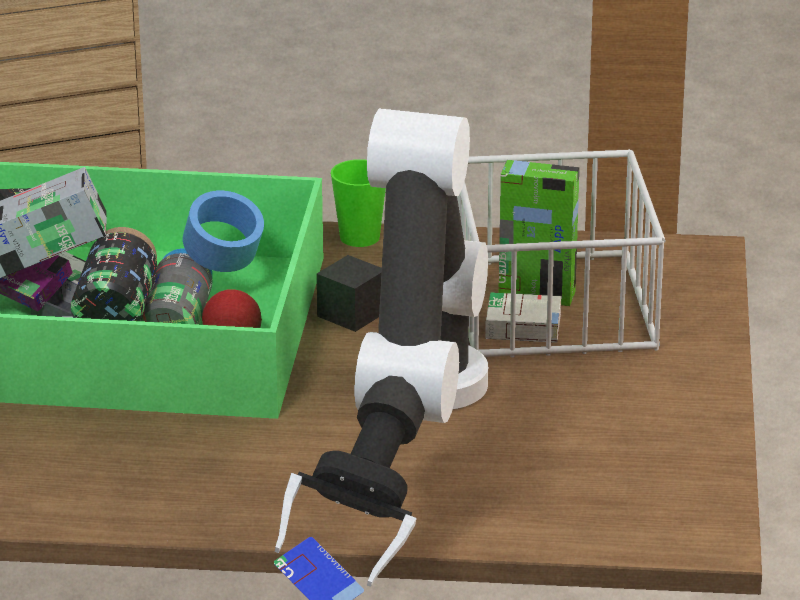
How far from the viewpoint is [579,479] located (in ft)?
10.852

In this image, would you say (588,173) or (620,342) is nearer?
(620,342)

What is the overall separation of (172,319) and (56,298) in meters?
0.212

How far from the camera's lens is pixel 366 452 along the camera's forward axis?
3.061 m

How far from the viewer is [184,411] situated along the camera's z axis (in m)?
3.434

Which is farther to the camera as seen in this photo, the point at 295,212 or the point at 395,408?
the point at 295,212

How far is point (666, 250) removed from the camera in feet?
12.426

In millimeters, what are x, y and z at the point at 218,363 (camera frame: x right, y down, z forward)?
(-216, 76, 3395)

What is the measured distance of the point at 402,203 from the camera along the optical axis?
316.6cm

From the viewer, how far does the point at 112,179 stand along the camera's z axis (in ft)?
12.261

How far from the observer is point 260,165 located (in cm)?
573.0

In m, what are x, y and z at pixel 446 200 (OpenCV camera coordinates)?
(0.052, -0.111, 3.192)

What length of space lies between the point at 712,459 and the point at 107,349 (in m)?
0.729

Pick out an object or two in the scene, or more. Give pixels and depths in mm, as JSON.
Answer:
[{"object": "cup", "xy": [357, 204], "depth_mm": 3757}, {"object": "box", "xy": [539, 220], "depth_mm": 3607}]

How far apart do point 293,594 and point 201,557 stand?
49.99 inches

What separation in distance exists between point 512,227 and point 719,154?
7.266 ft

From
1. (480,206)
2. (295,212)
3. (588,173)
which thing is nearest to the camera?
(295,212)

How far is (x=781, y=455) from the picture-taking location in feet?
15.728
